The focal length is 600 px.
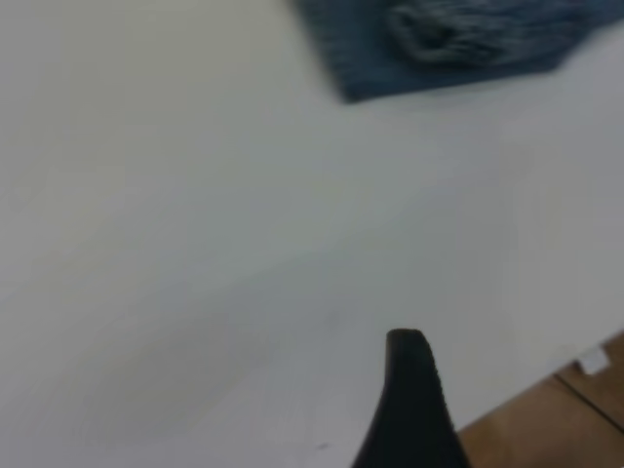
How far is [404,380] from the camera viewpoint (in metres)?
0.106

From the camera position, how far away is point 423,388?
0.342 ft

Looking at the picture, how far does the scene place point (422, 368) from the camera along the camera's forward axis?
113 mm

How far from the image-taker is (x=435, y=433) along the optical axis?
9.0 centimetres

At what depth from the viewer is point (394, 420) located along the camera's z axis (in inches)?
3.66

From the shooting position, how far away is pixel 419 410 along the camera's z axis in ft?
0.314
